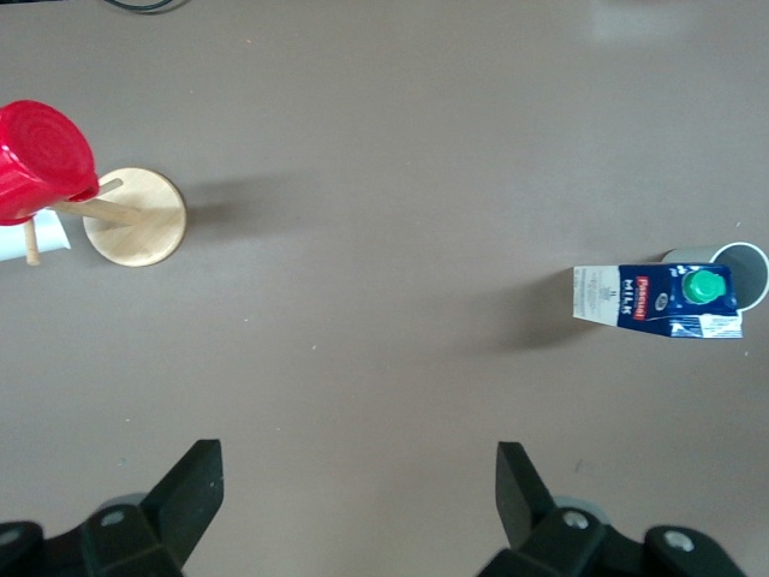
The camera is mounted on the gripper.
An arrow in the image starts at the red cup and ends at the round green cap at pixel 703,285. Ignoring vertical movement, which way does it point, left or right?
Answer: right
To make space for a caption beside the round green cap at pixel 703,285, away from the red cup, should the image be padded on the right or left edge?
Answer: right
